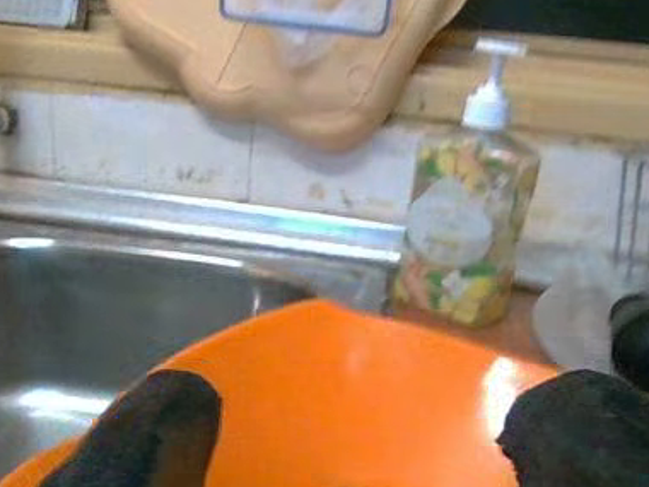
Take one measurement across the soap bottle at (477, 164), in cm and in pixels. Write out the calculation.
True span ≈ 17.8 cm
Opposite edges: (449, 318), (500, 41)
Span in the image = sqrt((500 - 449)^2 + (318 - 41)^2) = 282 px
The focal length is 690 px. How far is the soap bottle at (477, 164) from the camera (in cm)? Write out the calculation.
Distance = focal length * true span / span in the image = 690 * 17.8 / 282 = 43.6 cm
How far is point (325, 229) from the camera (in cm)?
58.0
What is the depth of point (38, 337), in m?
0.568
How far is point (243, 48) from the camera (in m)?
0.546
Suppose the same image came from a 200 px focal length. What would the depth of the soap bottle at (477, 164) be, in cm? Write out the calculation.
Distance = focal length * true span / span in the image = 200 * 17.8 / 282 = 12.6 cm
